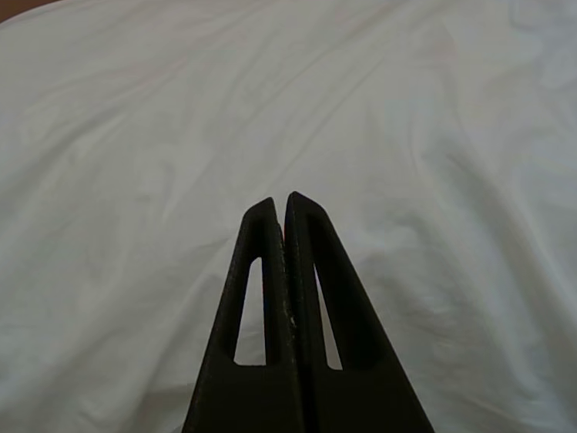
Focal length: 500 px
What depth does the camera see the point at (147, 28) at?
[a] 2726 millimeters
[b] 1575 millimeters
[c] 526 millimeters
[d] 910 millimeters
[c]
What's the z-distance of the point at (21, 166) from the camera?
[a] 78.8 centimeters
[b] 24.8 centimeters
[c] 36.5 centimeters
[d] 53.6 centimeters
[c]
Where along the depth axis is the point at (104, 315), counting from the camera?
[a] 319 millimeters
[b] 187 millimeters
[a]
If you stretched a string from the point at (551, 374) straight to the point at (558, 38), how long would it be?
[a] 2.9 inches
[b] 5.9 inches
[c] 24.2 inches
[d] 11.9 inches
[d]
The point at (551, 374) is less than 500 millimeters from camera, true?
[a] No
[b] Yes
[b]
